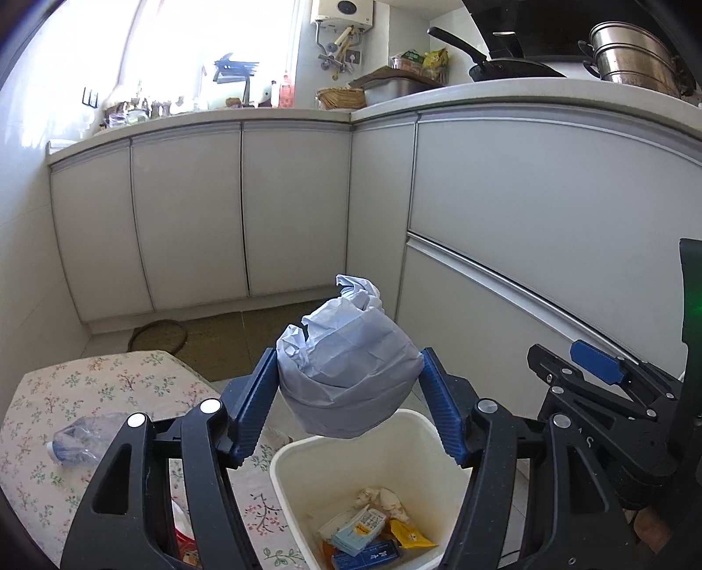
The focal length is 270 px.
The camera depth at the point at (255, 105) is 103.1 cm.
Relative to the camera, the point at (162, 285) sits at a depth of 81.4 cm.
The camera depth at the point at (356, 341) is 9.0 cm.
A straight line from the point at (356, 341) to the point at (162, 285) would be 99.8 cm long.
The camera is separated from the point at (418, 71) by 96.7 cm.
